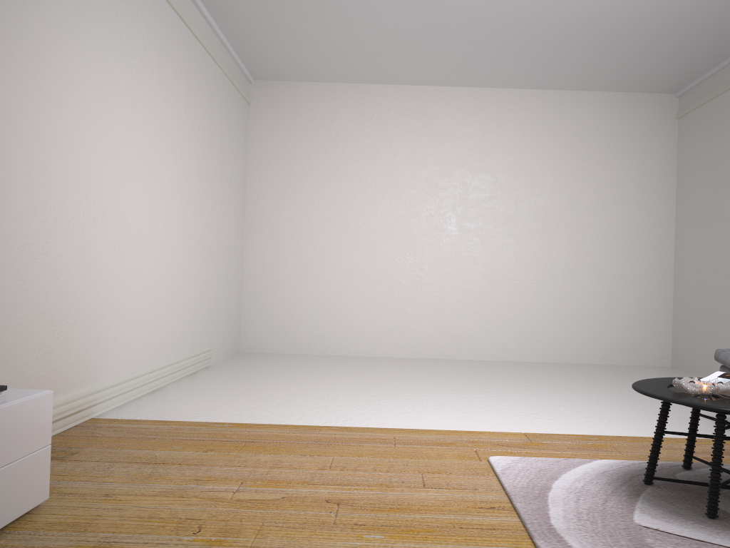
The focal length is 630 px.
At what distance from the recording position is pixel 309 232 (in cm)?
745

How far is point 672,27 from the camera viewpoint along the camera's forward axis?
18.4 feet

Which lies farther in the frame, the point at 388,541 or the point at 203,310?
the point at 203,310

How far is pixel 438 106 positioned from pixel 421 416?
4.42 meters

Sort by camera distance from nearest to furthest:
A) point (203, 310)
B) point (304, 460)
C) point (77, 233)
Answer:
point (304, 460) → point (77, 233) → point (203, 310)

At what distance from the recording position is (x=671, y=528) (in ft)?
7.44

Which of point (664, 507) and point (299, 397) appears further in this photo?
point (299, 397)

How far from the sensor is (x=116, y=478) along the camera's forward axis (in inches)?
104

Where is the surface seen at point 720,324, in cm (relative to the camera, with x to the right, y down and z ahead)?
(332, 50, 634)

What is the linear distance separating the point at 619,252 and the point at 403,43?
348 centimetres

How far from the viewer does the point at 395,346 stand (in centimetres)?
743

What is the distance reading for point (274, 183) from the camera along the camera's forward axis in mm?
7451

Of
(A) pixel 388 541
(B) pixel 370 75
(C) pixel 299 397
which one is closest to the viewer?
(A) pixel 388 541

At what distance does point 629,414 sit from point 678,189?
3.91 metres

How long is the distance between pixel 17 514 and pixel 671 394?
2.46m

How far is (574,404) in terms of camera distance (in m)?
4.75

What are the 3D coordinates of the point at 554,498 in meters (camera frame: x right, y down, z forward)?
(0.66, 0.90, 2.55)

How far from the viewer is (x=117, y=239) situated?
4027 mm

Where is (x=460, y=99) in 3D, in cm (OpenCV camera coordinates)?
(83, -207, 746)

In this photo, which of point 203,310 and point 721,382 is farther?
point 203,310

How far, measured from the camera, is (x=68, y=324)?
11.3 ft

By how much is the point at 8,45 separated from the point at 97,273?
138cm

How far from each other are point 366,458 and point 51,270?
1878mm
